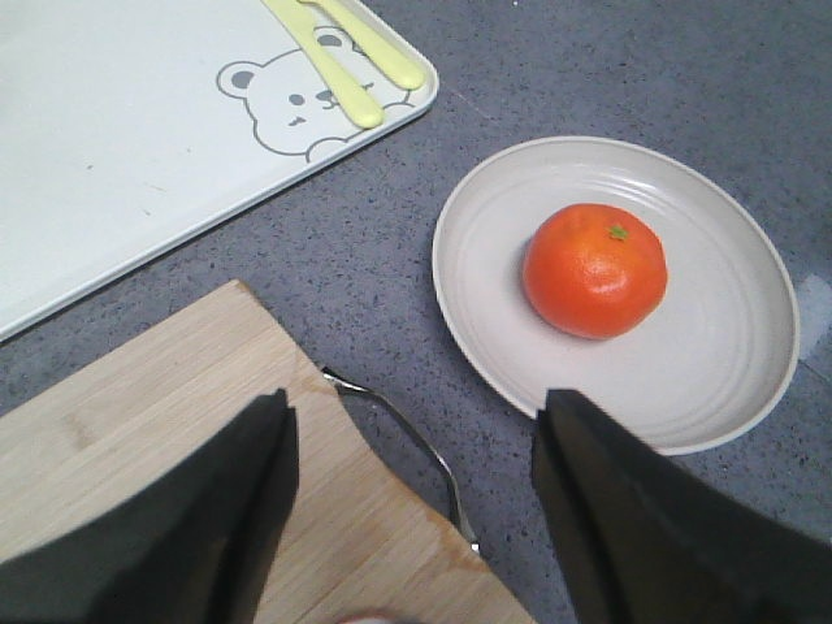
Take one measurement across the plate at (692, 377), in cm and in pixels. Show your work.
Real size ≈ 19.7 cm
Edges: (435, 239), (797, 340)
Size in pixels = √((797 - 435)² + (340 - 239)²) = 376 px
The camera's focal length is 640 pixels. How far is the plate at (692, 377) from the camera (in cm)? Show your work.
Distance = focal length · real size / size in pixels = 640 · 19.7 / 376 = 33.5 cm
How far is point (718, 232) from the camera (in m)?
0.386
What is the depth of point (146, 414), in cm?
28.5
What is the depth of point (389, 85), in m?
0.432
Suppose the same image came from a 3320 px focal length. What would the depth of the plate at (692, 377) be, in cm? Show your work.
Distance = focal length · real size / size in pixels = 3320 · 19.7 / 376 = 173.9 cm
